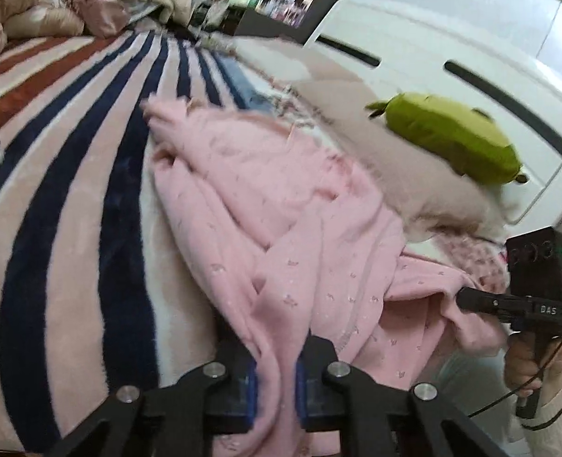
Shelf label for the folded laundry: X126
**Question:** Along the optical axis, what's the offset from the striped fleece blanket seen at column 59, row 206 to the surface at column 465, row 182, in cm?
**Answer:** 33.2

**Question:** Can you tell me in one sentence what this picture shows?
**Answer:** A pink patterned cloth is being held up by grippers beside a bed with striped bedding, with a beige pillow and a green plush-looking item behind it.

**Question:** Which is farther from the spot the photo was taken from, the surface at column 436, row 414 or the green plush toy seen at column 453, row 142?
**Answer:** green plush toy seen at column 453, row 142

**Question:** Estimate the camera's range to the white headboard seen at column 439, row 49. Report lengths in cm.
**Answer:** 78.3

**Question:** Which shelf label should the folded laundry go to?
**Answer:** The folded laundry should go to shelf X126.

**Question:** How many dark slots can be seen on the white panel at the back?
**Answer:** Two dark slots

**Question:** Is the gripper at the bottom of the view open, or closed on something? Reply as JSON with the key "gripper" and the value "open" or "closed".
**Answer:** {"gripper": "closed"}

